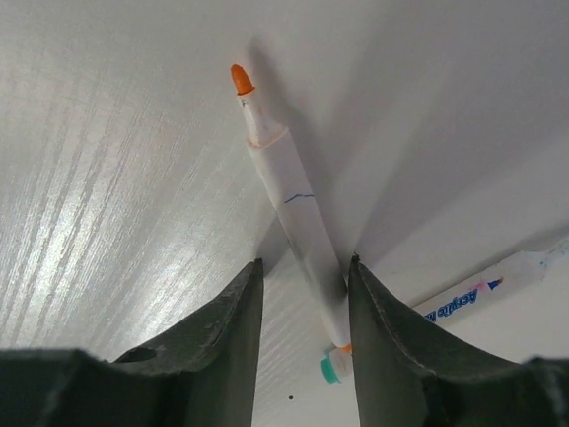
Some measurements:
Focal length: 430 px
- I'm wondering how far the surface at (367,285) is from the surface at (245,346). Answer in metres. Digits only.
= 0.041
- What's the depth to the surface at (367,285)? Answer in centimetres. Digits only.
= 11.5
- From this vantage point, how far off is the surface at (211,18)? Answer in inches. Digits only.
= 4.1
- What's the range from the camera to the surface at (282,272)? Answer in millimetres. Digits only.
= 154
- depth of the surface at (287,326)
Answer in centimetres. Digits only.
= 17.2
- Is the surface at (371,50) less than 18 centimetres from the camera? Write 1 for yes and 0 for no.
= 1
